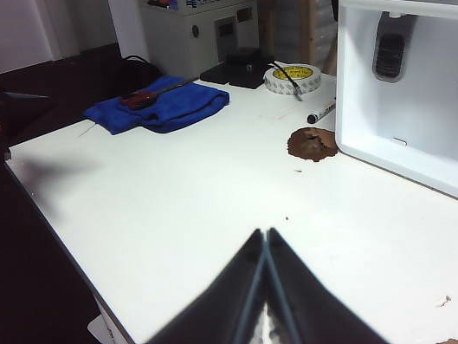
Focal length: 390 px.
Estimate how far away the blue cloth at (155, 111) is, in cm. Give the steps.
True size ≈ 24.3 cm
Edge pixels: (98, 123), (228, 97)
Apparent size = √((228 - 98)² + (123 - 97)²) = 133 px
Distance = focal length × true size / apparent size = 390 × 24.3 / 133 = 71.3 cm
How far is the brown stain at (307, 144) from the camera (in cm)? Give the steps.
True size ≈ 7.3 cm
Edge pixels: (287, 144), (335, 144)
Apparent size = 335 - 287 = 48 px
Distance = focal length × true size / apparent size = 390 × 7.3 / 48 = 59.3 cm
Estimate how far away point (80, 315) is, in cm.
123.2
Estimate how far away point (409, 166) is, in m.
0.505
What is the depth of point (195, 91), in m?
0.757
